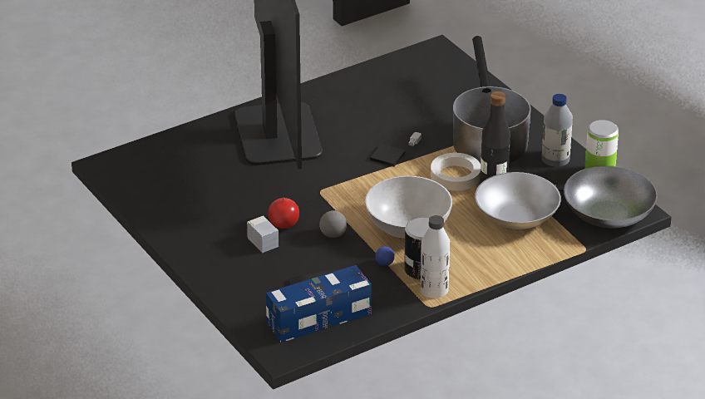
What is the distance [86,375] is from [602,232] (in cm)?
159.8

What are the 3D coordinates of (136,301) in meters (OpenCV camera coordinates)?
(-0.569, 0.269, 5.957)

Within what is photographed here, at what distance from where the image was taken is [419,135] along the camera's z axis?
4.99 meters

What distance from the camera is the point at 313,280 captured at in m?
4.47

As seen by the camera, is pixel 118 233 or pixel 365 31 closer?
pixel 118 233

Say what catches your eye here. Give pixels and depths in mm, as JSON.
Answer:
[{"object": "box", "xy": [318, 303], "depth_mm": 4422}, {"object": "ball", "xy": [385, 256], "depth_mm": 4603}]

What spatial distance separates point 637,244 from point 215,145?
5.303ft

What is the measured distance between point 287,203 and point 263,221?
0.220 ft

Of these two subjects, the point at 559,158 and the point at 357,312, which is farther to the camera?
the point at 559,158

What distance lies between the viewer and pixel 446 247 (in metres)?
4.48

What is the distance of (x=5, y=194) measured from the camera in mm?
6344

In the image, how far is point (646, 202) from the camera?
4770 millimetres

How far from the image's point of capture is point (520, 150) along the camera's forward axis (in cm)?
492.9

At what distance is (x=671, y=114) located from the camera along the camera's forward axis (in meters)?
6.67

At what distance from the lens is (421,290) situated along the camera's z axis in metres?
4.55

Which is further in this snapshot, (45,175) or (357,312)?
(45,175)

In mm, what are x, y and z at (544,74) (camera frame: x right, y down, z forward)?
(583, -379, 6844)

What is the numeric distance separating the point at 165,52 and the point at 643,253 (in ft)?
5.56
